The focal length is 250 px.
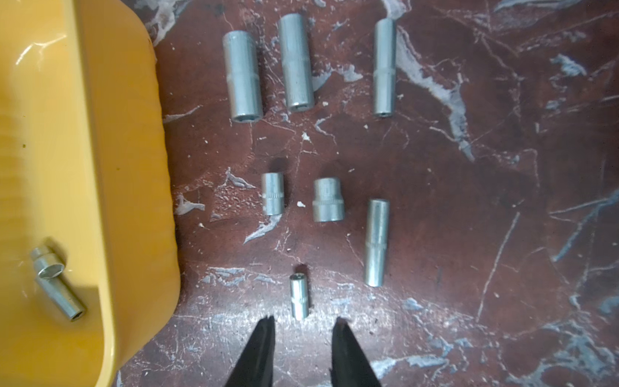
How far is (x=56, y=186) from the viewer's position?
200mm

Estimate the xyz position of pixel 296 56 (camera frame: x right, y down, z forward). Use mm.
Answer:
(-7, -73, 142)

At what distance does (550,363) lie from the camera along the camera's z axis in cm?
14.2

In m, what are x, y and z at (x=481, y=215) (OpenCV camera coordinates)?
(0.095, 0.011, 0.143)

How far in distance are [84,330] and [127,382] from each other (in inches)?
2.09

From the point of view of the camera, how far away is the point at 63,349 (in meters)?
0.18

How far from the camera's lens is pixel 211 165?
6.85 inches

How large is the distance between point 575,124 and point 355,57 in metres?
0.12

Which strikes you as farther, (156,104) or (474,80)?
(156,104)

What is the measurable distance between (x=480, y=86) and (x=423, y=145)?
4.0 centimetres

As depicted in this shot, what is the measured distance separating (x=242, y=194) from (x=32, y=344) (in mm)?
190

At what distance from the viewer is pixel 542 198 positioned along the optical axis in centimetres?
13.6

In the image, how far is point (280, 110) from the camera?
0.528 ft

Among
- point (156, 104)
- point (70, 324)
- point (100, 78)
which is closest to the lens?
point (100, 78)

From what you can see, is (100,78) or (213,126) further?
(213,126)

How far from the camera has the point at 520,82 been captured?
0.13m

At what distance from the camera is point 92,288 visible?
0.658 feet
